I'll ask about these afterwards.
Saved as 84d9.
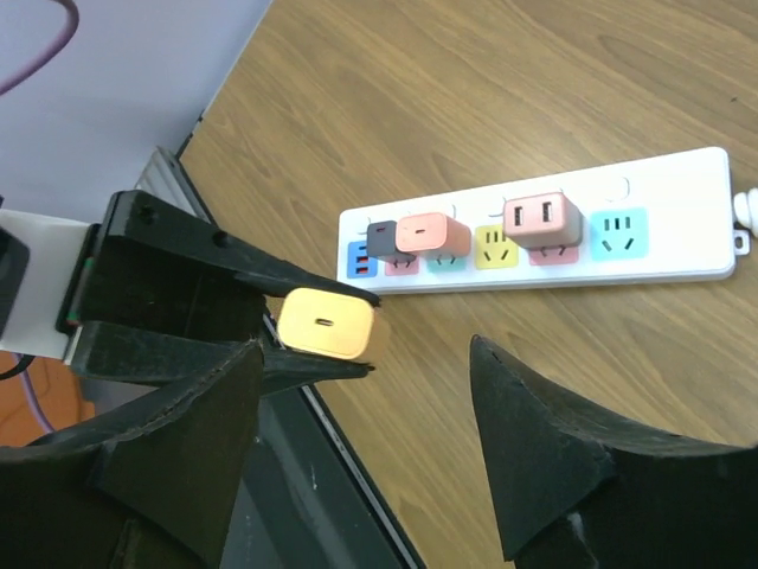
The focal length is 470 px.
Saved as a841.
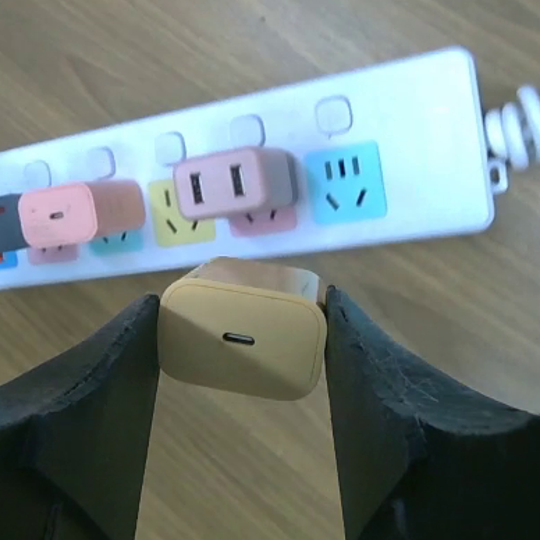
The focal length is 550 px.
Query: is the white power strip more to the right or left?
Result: Right.
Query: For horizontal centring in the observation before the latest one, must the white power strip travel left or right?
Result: Left.
